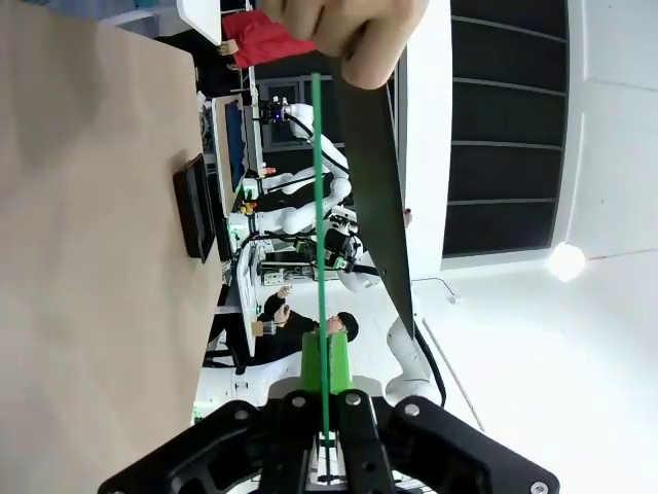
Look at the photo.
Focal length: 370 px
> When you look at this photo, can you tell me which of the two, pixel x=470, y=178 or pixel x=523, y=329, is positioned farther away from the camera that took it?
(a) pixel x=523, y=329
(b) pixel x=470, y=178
(b) pixel x=470, y=178
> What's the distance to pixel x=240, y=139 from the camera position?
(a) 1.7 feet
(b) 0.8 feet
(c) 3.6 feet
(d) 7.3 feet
(d) 7.3 feet
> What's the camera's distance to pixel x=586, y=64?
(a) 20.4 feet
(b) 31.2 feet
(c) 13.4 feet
(c) 13.4 feet
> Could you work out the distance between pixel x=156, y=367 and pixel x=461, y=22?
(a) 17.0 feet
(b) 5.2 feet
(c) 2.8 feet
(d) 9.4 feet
(a) 17.0 feet
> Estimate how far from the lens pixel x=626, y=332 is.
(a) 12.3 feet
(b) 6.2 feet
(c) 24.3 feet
(a) 12.3 feet
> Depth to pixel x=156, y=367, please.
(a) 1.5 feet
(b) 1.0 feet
(a) 1.5 feet
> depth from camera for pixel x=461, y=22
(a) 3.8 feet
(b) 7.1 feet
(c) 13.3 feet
(c) 13.3 feet
